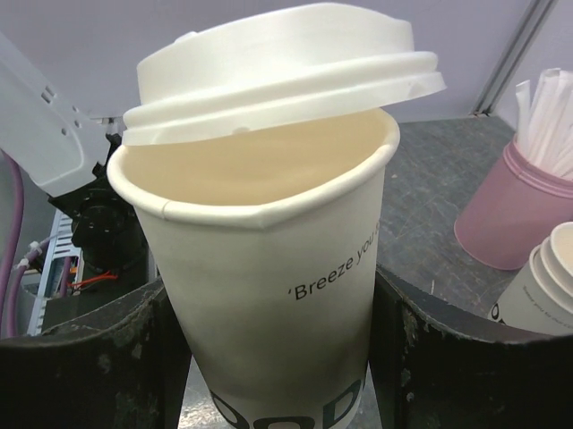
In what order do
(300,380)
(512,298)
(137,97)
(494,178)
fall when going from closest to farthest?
(300,380), (512,298), (494,178), (137,97)

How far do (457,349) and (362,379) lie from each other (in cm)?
6.5

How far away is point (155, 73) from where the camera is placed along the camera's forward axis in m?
0.07

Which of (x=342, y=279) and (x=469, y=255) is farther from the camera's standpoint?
(x=469, y=255)

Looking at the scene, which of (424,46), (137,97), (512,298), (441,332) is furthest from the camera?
(424,46)

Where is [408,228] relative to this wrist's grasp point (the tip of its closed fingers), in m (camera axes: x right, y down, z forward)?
(0.181, -0.002, 0.357)

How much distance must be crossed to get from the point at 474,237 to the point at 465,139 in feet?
0.97

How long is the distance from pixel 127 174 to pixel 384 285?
79mm

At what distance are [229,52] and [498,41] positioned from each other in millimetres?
834

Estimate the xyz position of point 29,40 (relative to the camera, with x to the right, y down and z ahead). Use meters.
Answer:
(-0.374, -0.257, 0.509)

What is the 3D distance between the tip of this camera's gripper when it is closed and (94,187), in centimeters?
23.4

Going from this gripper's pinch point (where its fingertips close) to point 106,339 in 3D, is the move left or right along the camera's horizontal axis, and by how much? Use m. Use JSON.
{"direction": "left", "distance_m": 0.033}

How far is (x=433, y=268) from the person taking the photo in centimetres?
46.0

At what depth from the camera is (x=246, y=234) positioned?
0.06m

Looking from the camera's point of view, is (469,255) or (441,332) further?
(469,255)

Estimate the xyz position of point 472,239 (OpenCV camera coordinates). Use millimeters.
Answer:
(253, 34, 470)

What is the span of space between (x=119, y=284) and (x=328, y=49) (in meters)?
0.40

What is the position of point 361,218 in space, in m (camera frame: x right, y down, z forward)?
(0.016, 0.001, 0.075)

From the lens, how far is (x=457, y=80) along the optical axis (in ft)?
2.45

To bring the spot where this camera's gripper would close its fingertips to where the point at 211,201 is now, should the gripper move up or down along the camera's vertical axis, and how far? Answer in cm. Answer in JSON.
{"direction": "up", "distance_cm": 2.5}

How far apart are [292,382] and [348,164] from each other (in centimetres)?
6.6

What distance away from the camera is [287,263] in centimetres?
6.7

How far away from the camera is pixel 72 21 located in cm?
50.3

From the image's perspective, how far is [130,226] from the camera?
1.184ft

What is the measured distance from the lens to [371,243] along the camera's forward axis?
87 millimetres

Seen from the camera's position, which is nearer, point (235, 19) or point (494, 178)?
point (494, 178)

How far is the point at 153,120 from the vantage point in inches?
2.90
